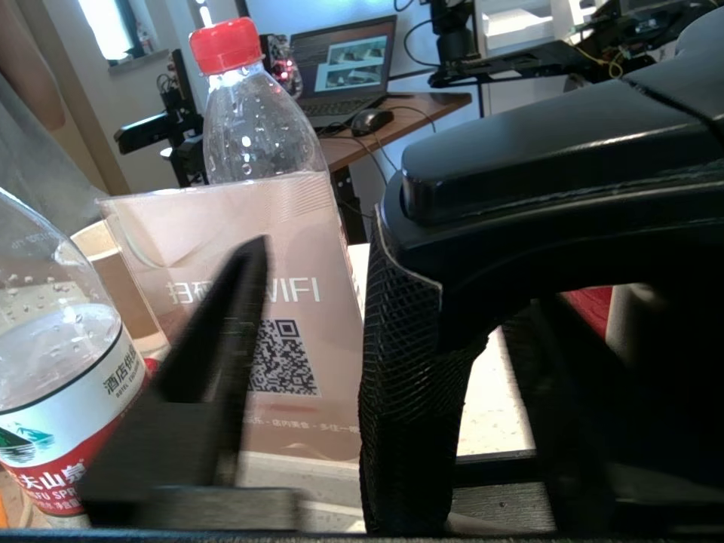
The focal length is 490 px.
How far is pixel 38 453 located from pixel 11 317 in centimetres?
5.1

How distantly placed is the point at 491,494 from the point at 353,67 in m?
1.19

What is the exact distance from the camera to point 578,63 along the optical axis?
3.627 ft

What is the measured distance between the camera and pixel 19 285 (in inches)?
6.10

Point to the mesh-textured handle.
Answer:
(412, 393)

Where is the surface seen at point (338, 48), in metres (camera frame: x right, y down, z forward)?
(-0.063, -0.577, 1.270)

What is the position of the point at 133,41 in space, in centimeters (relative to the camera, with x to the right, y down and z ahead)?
(-157.7, -159.2, 330.6)

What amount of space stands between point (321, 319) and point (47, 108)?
0.86 metres

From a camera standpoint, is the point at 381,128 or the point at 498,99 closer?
the point at 381,128

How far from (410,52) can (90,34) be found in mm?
2415

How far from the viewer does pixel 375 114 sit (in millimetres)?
995

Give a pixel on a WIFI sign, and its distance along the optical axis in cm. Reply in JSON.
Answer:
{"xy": [292, 302], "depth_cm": 19.7}

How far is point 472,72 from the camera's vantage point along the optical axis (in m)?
1.15

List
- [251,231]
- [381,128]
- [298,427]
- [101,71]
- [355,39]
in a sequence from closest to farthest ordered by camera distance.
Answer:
[251,231]
[298,427]
[381,128]
[355,39]
[101,71]

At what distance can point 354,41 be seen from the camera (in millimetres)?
1251

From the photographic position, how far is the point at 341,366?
21.0cm

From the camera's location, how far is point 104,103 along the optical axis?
2766 millimetres

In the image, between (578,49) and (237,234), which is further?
(578,49)

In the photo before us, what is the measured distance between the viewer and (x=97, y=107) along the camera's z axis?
268.8 cm
